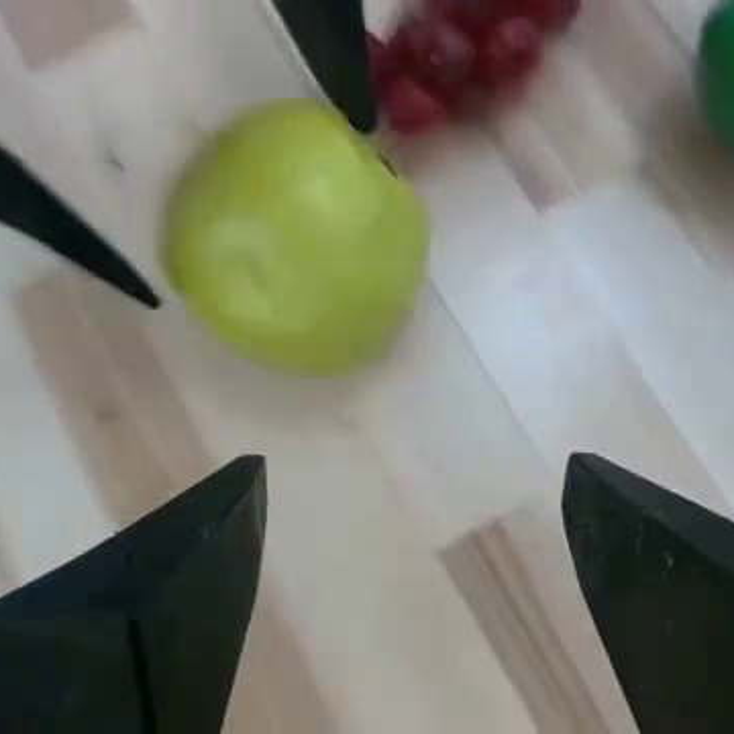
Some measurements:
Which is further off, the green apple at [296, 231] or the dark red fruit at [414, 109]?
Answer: The dark red fruit.
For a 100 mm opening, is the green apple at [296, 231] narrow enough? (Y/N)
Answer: Y.
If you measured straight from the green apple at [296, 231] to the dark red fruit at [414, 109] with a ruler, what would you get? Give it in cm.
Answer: Around 7.6 cm.
